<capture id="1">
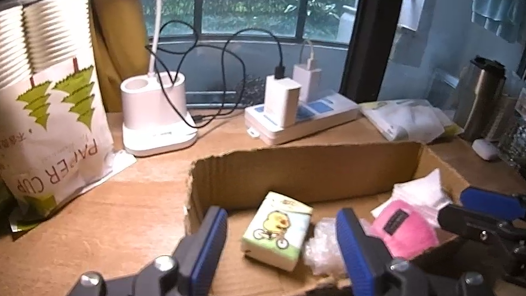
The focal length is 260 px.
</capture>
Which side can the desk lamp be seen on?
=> left
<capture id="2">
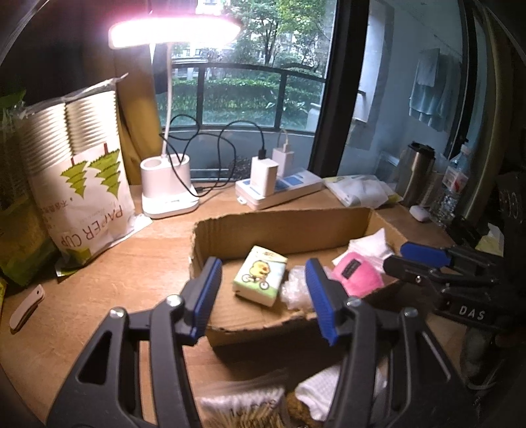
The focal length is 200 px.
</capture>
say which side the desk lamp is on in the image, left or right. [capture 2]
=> left
